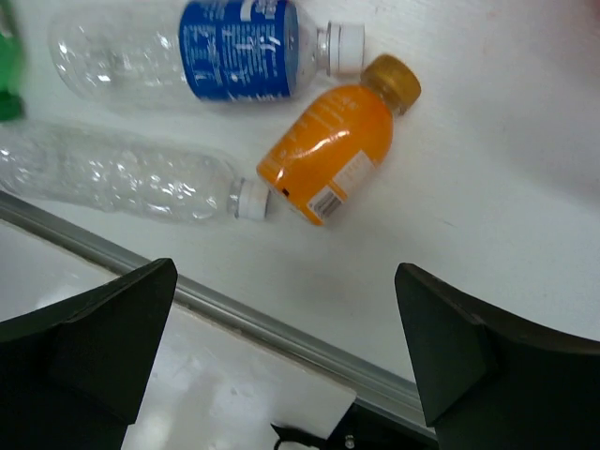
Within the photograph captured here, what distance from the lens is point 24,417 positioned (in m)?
0.072

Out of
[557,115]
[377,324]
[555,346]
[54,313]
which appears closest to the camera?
[555,346]

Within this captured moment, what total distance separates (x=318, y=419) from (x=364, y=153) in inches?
11.36

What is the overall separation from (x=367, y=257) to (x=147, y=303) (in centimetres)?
22.3

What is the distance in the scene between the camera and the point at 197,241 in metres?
0.343

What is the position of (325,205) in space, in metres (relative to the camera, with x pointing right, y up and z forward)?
(0.017, 0.017, 0.248)

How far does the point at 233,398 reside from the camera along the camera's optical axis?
0.394 meters

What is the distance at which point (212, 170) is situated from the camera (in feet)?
1.008

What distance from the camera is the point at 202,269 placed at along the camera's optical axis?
35.3 cm

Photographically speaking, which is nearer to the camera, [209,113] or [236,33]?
[236,33]

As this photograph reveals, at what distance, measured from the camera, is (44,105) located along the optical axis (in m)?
0.324

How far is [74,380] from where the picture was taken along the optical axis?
0.086 meters

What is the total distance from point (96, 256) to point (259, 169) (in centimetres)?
22.8

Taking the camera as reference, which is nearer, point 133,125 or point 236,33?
point 236,33

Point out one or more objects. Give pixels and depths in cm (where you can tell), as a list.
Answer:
- large clear bottle (122, 178)
- blue-label bottle (234, 37): 21.7 cm

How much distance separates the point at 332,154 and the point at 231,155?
0.111 metres

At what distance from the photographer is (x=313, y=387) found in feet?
1.212

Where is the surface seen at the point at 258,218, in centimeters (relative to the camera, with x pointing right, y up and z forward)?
(-3.4, 0.9, 29.8)
